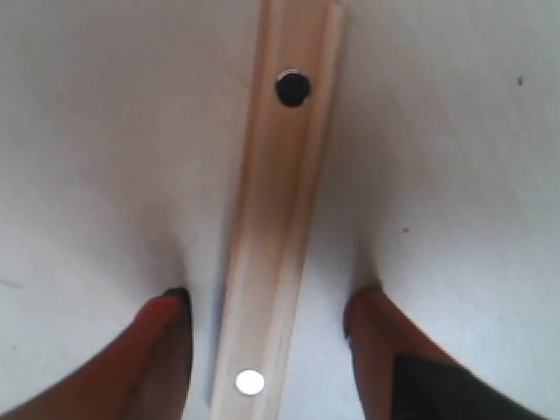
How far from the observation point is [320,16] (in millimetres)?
100

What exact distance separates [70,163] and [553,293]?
12.3 centimetres

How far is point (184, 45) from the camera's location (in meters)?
0.11

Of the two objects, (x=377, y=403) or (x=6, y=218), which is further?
(x=6, y=218)

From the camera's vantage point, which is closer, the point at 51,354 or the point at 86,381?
the point at 86,381

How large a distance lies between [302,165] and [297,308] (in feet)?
0.13

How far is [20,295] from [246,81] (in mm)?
85

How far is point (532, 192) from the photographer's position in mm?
114

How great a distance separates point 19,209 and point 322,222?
7.8cm

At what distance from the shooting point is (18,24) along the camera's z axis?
0.358 feet

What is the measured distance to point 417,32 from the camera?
0.10 m

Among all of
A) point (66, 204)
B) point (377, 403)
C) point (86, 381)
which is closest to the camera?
point (86, 381)

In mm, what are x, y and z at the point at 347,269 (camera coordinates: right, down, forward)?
(17, 15, 123)

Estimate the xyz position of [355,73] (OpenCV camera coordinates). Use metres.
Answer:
(0.017, -0.030, 0.107)

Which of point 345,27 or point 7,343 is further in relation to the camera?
point 7,343

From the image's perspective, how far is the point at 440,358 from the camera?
87 mm

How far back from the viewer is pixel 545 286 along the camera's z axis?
0.12 meters

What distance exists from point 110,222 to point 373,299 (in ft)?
0.22

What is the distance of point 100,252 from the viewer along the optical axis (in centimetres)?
12.6

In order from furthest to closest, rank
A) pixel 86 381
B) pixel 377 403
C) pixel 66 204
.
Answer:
pixel 66 204 > pixel 377 403 > pixel 86 381

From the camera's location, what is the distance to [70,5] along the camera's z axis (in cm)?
10.7

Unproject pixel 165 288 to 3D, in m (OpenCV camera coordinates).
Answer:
(-0.030, 0.021, 0.128)

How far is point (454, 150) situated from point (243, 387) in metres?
0.08
